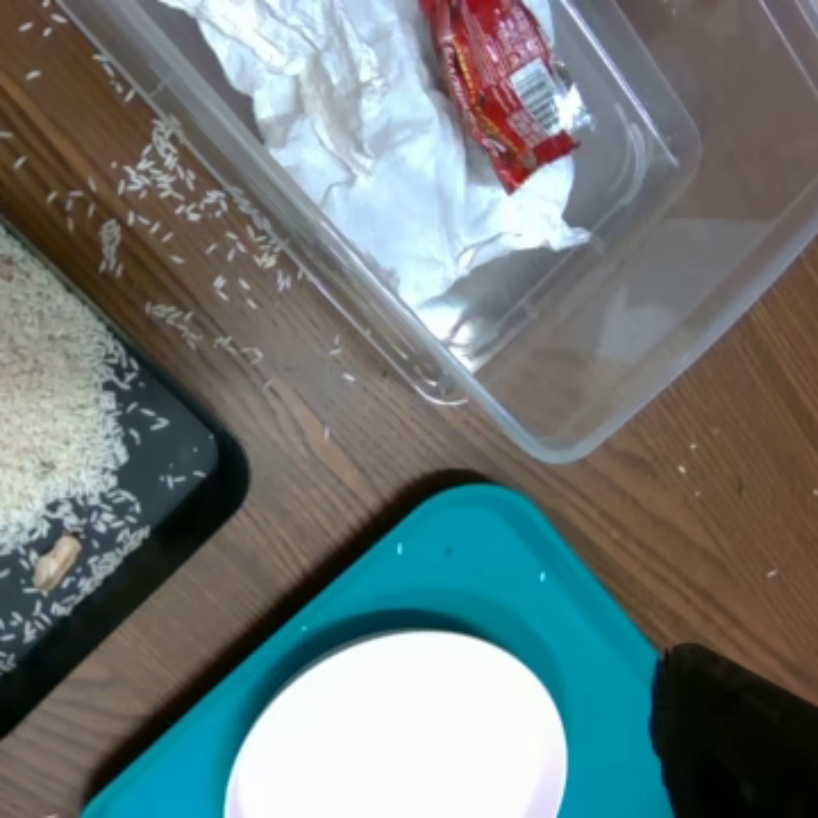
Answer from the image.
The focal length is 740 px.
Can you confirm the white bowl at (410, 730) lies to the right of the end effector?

yes

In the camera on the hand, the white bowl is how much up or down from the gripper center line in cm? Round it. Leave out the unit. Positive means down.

25

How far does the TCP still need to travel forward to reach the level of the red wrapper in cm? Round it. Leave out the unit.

27

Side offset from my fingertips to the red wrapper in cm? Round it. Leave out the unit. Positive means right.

9

